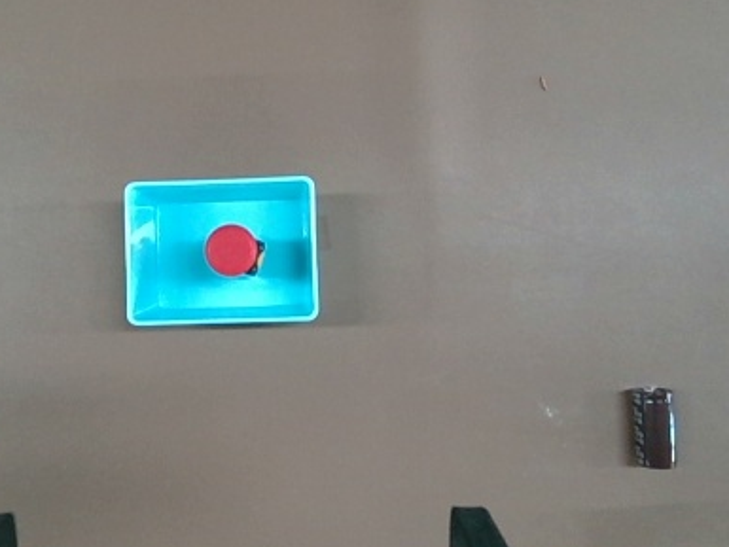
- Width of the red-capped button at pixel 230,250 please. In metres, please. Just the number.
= 0.04
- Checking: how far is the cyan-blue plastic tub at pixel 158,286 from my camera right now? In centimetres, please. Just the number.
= 62
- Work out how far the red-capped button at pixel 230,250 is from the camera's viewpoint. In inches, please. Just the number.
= 21
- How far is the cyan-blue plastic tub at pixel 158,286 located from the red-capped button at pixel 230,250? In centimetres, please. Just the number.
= 11
